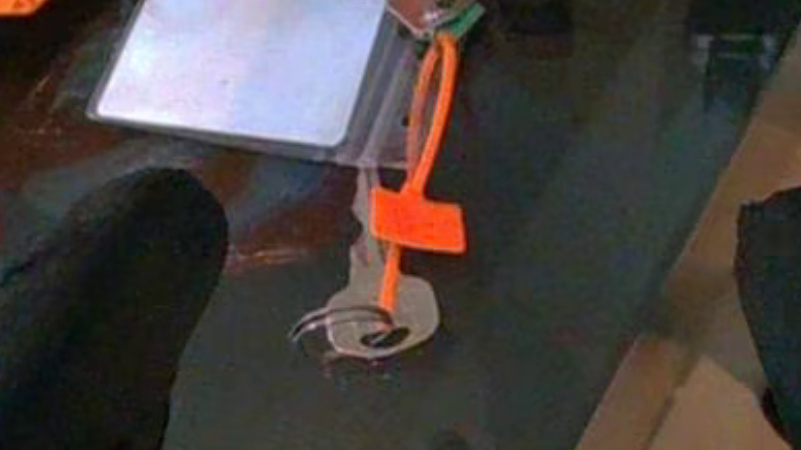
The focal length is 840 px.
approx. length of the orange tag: 2.3 centimetres
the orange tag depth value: 21.0 centimetres
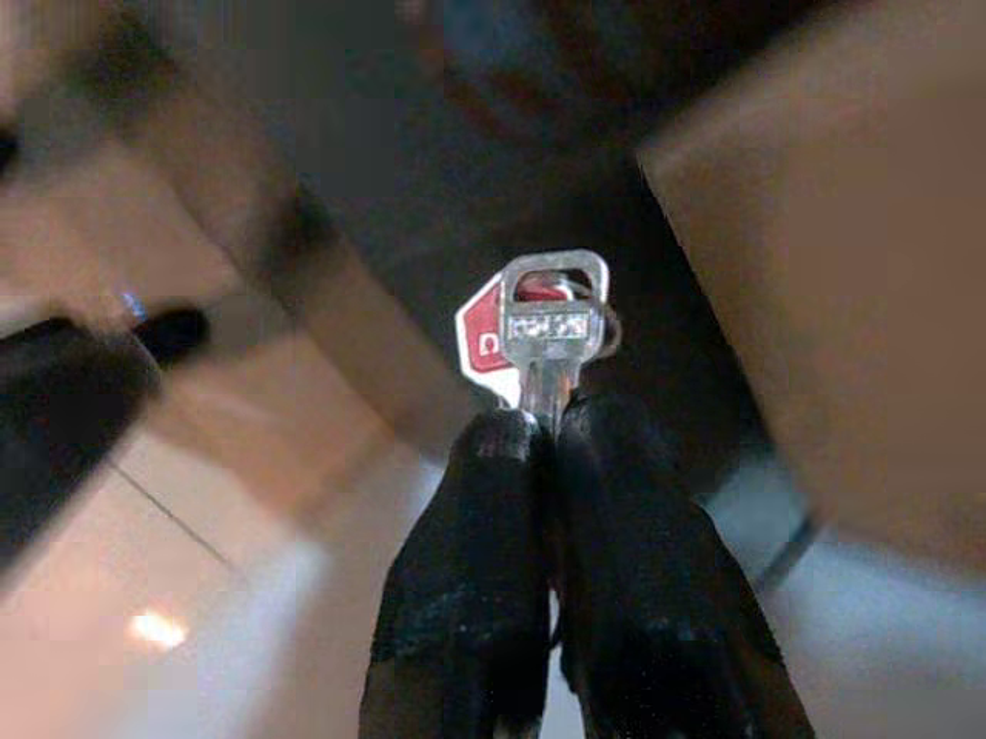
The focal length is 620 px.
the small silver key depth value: 10.6 centimetres
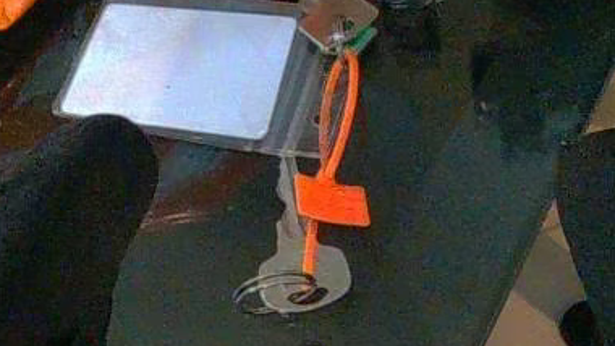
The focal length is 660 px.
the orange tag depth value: 20.4 centimetres
